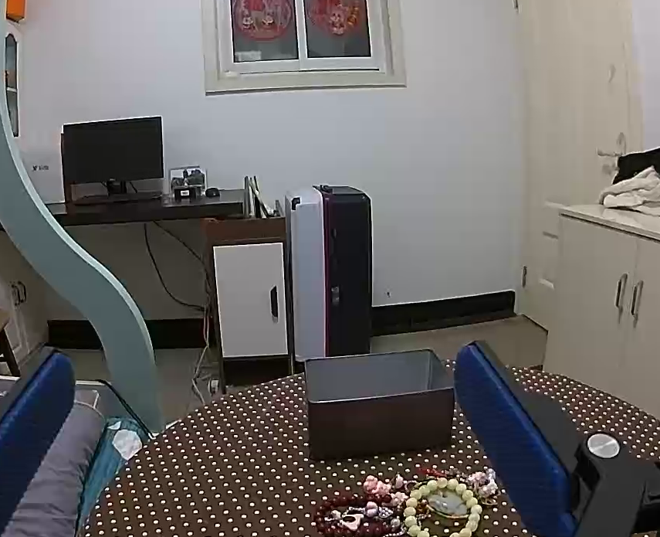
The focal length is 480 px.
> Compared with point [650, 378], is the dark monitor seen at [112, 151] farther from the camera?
Yes
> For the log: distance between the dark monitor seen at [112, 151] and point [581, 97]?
About 2.22 m
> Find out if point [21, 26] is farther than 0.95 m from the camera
Yes
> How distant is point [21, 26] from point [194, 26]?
About 0.97 m
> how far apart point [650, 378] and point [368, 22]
About 2.14 m
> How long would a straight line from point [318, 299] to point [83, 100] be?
About 1.52 m
